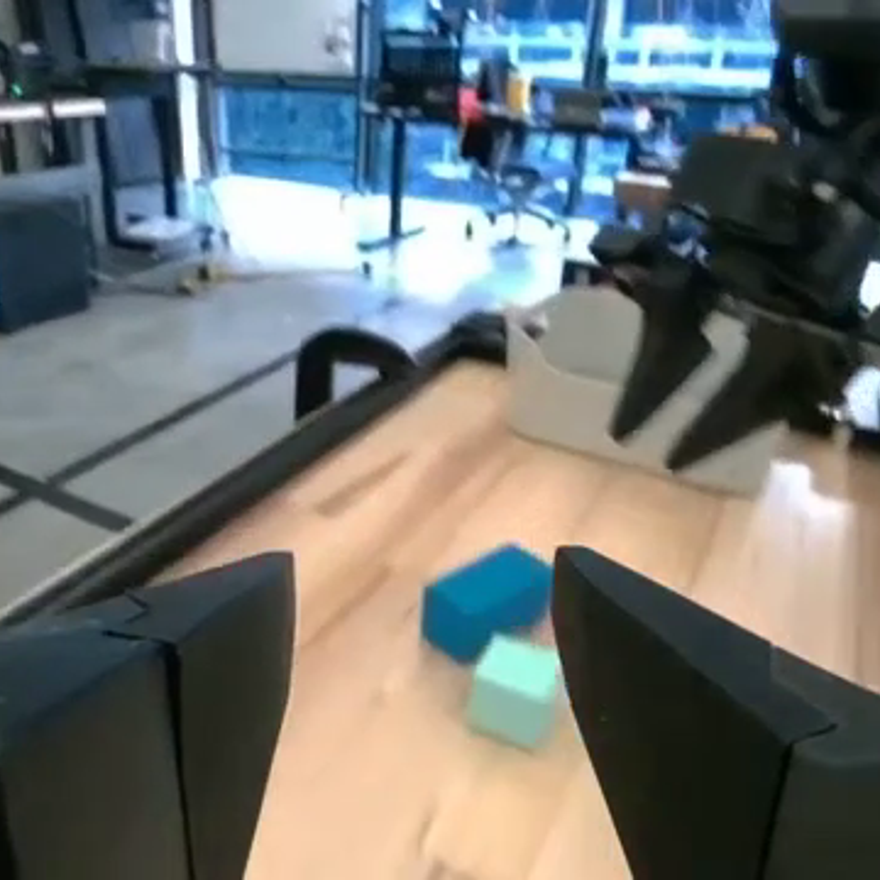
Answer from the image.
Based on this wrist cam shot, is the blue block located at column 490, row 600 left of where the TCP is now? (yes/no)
no
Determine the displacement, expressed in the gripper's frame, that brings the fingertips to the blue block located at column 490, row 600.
5.5 cm to the right; 13.7 cm down; 22.6 cm forward
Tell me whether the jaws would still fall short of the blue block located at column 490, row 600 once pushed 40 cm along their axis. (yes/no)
no
